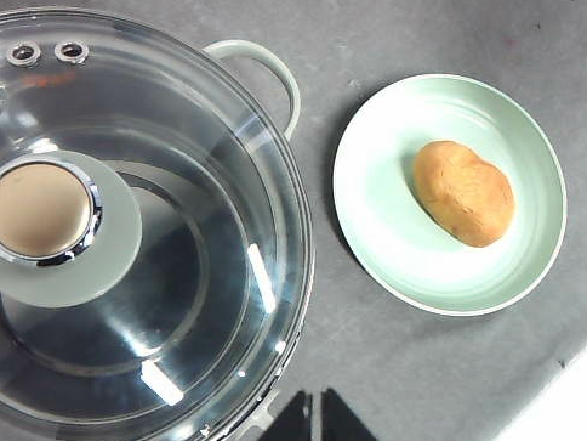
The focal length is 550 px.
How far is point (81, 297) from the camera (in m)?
0.24
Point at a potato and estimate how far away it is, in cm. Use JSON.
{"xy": [462, 191], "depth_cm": 42.6}
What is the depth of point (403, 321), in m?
0.46
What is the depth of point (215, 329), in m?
0.38
